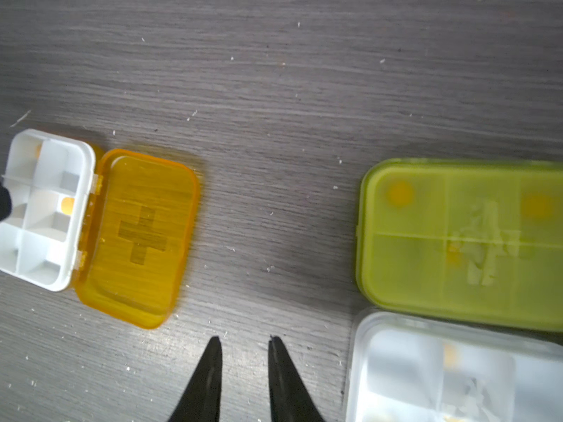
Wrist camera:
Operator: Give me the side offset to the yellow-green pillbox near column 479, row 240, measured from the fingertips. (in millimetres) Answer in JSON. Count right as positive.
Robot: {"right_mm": 102}
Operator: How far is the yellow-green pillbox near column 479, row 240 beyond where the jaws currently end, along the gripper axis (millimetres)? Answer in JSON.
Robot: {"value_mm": 29}
